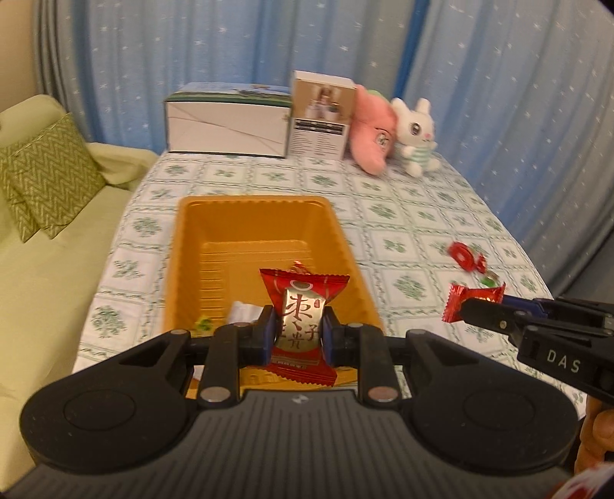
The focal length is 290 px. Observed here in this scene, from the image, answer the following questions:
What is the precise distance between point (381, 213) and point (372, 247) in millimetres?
97

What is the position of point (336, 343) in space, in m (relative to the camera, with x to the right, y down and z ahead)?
(0.013, 0.036, 0.099)

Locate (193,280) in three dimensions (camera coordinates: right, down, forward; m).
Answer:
(-0.130, 0.046, 0.334)

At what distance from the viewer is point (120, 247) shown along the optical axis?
1.221 feet

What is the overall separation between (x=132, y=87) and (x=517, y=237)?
5.913 ft

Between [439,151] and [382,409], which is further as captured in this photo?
[439,151]

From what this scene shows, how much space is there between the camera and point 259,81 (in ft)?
2.805

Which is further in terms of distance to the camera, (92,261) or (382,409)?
(92,261)

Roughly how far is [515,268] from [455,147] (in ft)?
1.856

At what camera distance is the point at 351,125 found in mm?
645

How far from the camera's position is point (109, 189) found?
0.989 m

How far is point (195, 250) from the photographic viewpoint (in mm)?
375

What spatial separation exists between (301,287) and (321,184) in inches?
17.40

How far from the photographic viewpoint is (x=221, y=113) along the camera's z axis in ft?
1.791

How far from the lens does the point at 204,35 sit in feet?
2.344

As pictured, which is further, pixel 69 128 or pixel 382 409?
pixel 69 128

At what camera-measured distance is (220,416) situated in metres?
0.052

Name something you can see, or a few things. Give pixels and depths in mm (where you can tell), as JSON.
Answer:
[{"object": "zigzag cushion", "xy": [42, 177]}, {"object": "orange tray", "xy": [191, 246], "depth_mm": 359}, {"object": "red snack packet", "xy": [302, 315], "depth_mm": 142}, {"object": "pale green sofa", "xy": [45, 276]}]
